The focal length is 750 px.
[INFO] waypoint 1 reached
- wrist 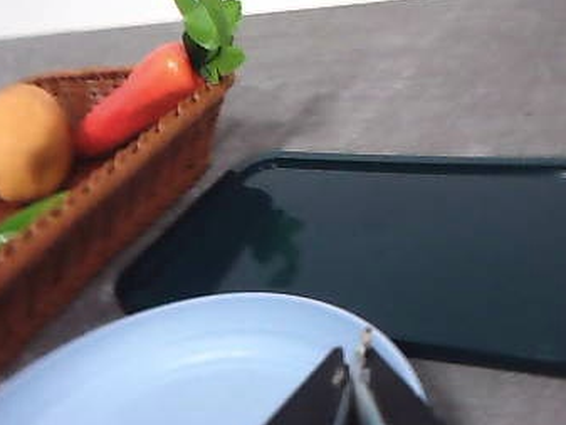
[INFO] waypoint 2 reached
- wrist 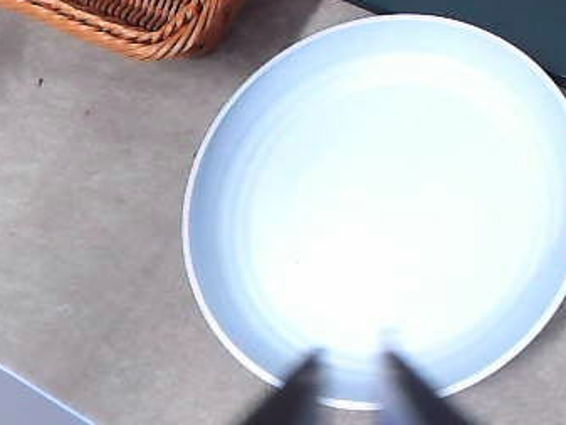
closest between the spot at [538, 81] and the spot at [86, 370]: The spot at [538, 81].
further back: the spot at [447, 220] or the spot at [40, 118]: The spot at [40, 118].
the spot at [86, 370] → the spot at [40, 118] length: 160mm.
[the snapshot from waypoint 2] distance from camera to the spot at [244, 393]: 373mm.
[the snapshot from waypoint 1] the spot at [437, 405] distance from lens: 291mm.
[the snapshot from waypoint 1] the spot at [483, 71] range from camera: 556mm.
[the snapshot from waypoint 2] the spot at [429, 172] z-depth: 377mm.
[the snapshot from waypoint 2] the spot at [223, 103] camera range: 435mm.
